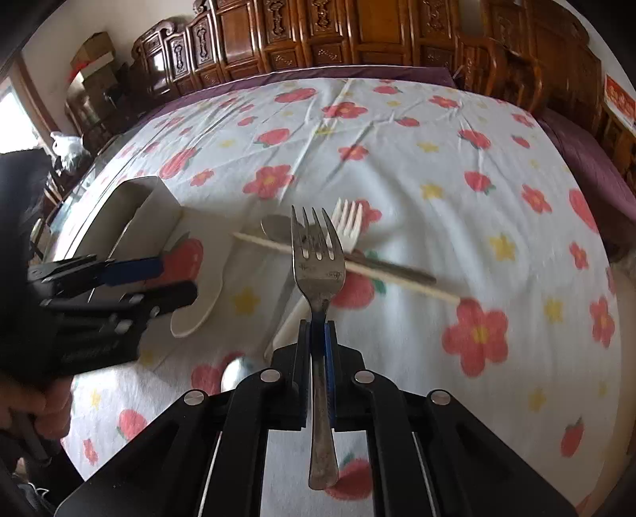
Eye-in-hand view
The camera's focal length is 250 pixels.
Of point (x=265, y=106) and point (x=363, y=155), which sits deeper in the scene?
Point (x=265, y=106)
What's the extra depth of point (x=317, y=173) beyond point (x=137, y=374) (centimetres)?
Approximately 7.8 cm
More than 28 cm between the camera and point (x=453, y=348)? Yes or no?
No
